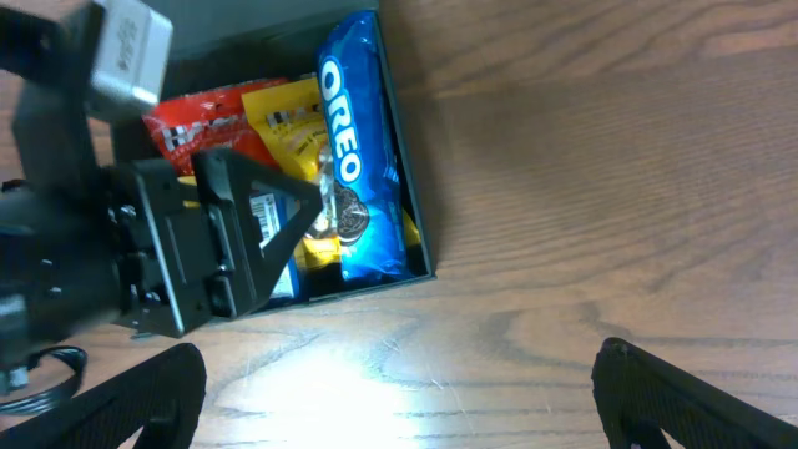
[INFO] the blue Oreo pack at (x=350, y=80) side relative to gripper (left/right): Left.
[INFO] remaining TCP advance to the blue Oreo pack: 0.197 m.
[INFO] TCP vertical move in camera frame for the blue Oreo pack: Up.
